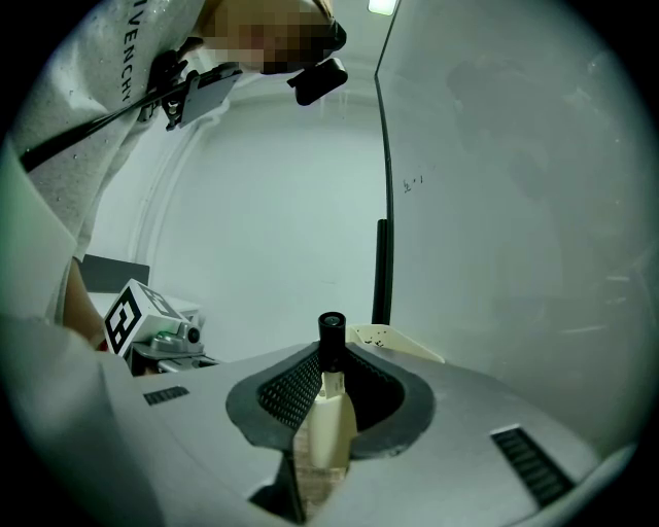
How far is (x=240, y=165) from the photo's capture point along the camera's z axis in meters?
1.437

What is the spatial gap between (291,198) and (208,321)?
1.480m

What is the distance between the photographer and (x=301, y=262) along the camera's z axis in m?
1.373

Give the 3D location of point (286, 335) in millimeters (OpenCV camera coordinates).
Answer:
(-406, 640, 1313)

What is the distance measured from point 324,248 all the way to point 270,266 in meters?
0.520

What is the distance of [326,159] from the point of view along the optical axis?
1.494 meters

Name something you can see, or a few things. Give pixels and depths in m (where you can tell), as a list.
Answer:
- whiteboard marker (328, 412)
- black cap (330, 334): 0.094 m

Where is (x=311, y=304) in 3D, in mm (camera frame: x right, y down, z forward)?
(-178, 352, 1349)

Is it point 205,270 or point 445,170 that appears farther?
point 205,270

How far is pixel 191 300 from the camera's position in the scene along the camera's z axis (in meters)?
1.260

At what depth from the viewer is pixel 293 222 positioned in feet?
4.602

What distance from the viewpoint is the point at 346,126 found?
1.564 metres

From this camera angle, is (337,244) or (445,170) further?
(337,244)

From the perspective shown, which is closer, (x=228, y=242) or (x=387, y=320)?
(x=387, y=320)

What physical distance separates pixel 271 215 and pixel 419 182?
1.453m

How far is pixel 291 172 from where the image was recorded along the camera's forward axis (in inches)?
57.39

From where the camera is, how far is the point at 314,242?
4.573 feet

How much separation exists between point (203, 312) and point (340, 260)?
1454 mm
